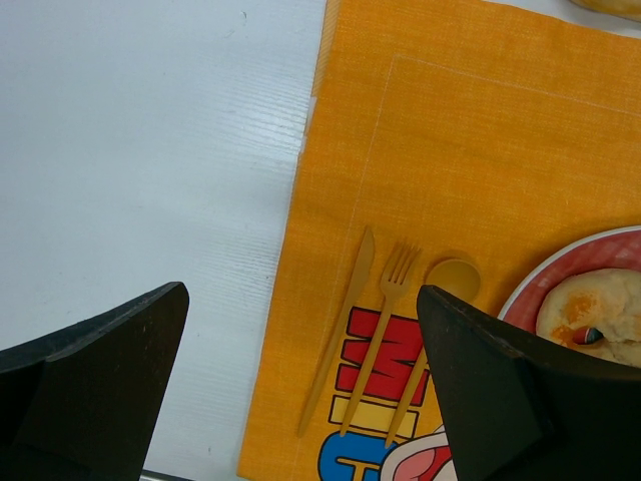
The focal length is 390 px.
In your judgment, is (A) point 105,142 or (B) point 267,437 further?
(B) point 267,437

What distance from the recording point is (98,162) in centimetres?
30.7

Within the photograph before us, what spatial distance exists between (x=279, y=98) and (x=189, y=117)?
2.78 inches

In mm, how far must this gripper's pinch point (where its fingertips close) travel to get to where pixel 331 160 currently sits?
169

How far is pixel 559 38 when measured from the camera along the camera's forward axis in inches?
10.69

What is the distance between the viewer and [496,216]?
11.64 inches

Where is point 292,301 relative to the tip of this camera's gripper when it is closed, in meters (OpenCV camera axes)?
(-0.014, 0.027, 0.168)

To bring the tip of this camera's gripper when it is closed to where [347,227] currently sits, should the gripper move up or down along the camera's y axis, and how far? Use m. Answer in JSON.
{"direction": "up", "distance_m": 0.031}

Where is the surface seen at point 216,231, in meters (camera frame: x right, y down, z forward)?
(-0.079, -0.012, 0.312)

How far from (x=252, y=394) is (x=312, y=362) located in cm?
6.1

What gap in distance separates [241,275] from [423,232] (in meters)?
0.147

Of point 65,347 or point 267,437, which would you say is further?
point 267,437

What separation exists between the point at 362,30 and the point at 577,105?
0.164m

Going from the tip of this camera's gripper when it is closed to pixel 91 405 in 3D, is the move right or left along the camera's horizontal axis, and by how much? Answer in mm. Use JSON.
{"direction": "left", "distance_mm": 46}

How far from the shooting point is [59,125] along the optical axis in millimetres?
304

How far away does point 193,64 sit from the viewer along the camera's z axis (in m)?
0.290

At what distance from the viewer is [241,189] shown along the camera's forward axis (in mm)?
305

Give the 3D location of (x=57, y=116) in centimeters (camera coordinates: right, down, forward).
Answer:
(-20.2, -10.2, 30.2)

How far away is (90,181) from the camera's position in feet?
1.018

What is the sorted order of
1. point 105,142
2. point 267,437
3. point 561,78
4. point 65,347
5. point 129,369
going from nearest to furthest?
1. point 65,347
2. point 129,369
3. point 561,78
4. point 105,142
5. point 267,437

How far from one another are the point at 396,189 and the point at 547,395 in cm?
24.1

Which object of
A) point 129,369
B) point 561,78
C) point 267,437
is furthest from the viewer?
point 267,437

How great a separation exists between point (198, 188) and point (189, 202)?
1.4cm

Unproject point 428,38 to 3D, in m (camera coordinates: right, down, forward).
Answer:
(0.080, -0.148, 0.276)

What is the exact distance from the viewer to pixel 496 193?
0.961 feet

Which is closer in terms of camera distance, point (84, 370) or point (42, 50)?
point (84, 370)

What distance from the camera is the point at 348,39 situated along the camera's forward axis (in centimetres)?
28.0
